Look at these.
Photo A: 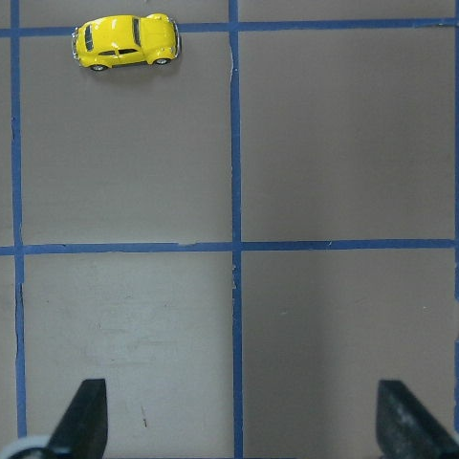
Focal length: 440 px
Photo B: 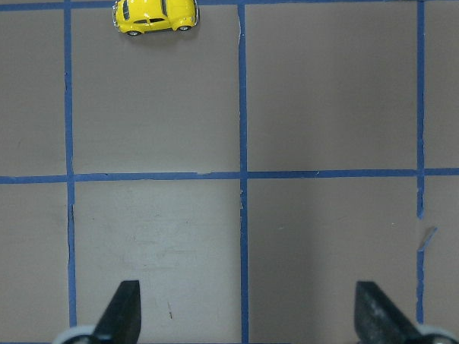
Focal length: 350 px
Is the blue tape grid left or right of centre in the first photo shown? left
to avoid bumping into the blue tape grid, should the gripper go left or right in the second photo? right
